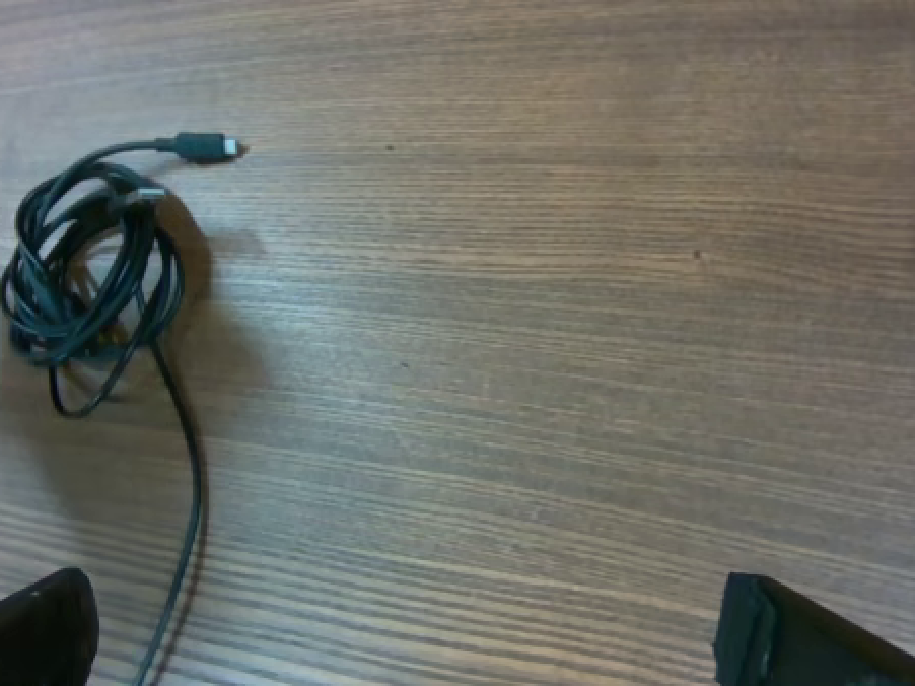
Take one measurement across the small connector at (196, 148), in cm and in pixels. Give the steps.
Actual size: about 4.0 cm
Endpoints: (163, 148), (240, 148)
Size in pixels = 240 - 163 = 77 px
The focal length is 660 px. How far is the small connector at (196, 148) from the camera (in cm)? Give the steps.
Distance from the camera = focal length * actual size / size in pixels = 660 * 4.0 / 77 = 34.3 cm
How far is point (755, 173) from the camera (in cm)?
25.5
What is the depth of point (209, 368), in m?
0.31
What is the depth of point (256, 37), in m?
0.34
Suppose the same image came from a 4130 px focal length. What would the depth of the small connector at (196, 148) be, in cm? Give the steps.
Distance from the camera = focal length * actual size / size in pixels = 4130 * 4.0 / 77 = 214.5 cm
